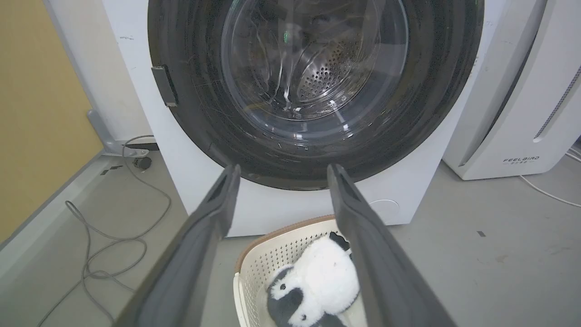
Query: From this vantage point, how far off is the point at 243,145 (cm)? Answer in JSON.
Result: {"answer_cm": 42}
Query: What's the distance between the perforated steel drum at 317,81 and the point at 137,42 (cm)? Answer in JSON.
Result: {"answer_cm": 30}
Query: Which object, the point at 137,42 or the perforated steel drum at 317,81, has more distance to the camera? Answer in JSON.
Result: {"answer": "perforated steel drum at 317,81"}
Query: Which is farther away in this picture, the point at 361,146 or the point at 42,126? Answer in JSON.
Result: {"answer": "point at 42,126"}
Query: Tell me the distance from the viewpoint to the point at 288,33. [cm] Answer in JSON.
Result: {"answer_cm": 37}
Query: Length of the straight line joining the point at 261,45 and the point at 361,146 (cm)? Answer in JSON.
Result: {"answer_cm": 26}
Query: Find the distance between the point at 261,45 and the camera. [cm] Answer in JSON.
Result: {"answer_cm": 38}
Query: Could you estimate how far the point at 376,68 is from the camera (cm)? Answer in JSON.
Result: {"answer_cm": 41}
